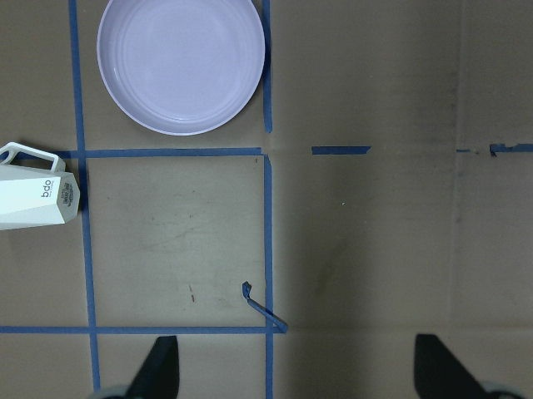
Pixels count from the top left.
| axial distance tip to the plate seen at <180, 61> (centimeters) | 33.4 |
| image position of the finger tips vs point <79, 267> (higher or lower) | lower |
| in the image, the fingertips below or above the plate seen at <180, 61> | below |
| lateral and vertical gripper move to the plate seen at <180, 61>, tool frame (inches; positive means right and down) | -4.8, -7.6 |
